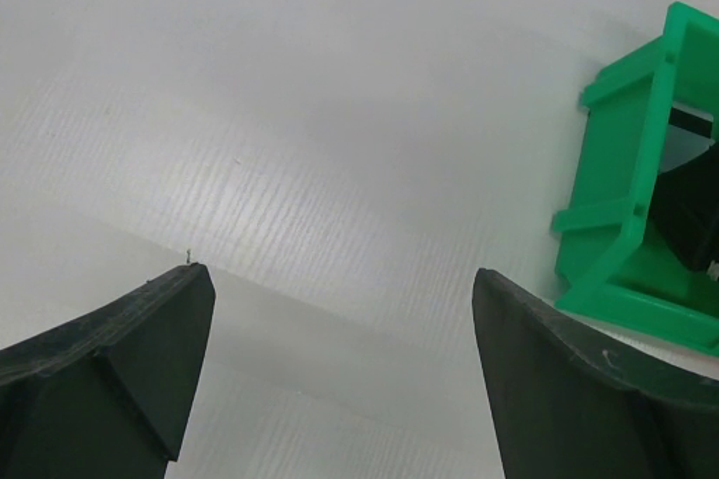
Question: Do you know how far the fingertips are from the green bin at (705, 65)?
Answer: 30.2 centimeters

